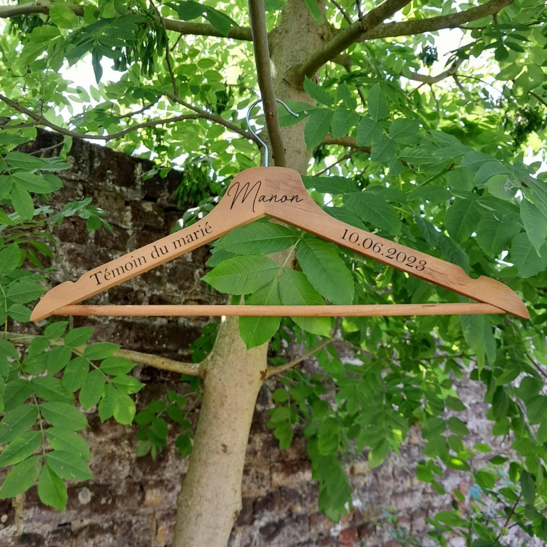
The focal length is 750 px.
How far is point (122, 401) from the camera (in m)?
0.87
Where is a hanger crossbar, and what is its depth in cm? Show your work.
Location: (275, 308)
Edge pixels: (55, 312), (505, 312)
Span in pixels = 505 - 55 = 450 px
Actual span ≈ 38.8 cm
Distance from the camera = focal length × actual span / span in pixels = 750 × 38.8 / 450 = 64.7 cm
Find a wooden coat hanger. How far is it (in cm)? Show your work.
Location: (299, 214)
Edge pixels: (53, 287), (517, 295)
Span in pixels = √((517 - 53)² + (295 - 287)²) = 464 px
Actual span ≈ 40.7 cm
Distance from the camera = focal length × actual span / span in pixels = 750 × 40.7 / 464 = 65.8 cm
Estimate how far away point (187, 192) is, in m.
1.27
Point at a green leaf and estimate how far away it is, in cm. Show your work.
Location: (259, 238)
Edge pixels: (221, 242), (298, 235)
Span in pixels = √((298 - 221)² + (242 - 235)²) = 77 px
Actual span ≈ 6.7 cm
Distance from the camera = focal length × actual span / span in pixels = 750 × 6.7 / 77 = 65.3 cm
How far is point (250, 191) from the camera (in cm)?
67.2
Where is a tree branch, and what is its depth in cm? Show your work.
Location: (127, 355)
Edge pixels: (7, 334), (201, 370)
Span in pixels = √((201 - 7)² + (370 - 334)²) = 197 px
Actual span ≈ 26.1 cm
Distance from the camera = focal length × actual span / span in pixels = 750 × 26.1 / 197 = 99.4 cm
